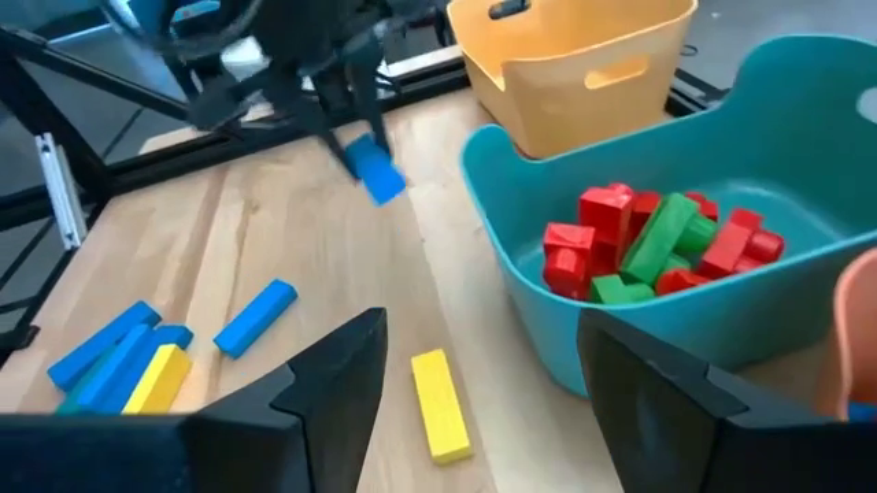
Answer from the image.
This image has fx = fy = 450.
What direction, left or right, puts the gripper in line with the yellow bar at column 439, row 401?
left
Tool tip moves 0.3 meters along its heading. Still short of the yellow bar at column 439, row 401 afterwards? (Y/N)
N
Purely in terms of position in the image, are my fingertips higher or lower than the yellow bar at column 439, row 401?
higher
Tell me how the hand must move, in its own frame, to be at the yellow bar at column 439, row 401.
left: 0.011 meters; down: 0.137 meters; forward: 0.136 meters
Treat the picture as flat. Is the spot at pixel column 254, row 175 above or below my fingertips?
above
